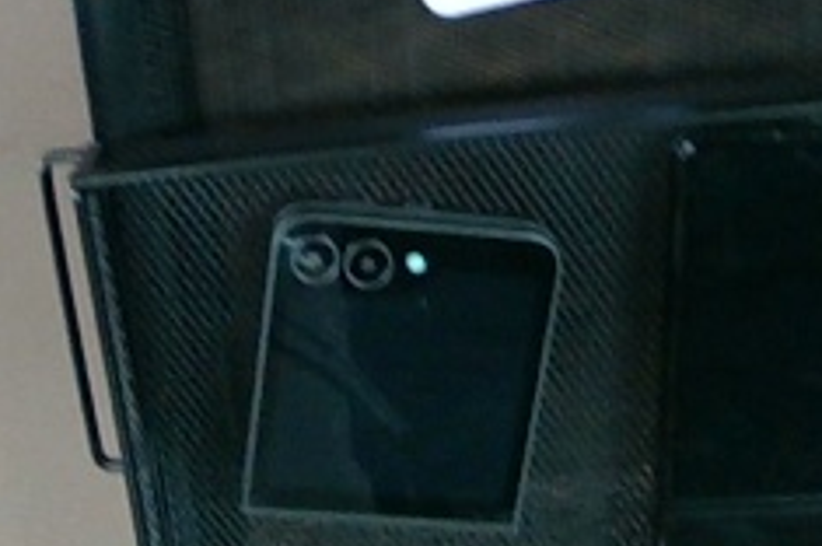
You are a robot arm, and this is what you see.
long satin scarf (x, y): Not in view
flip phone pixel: (400, 365)
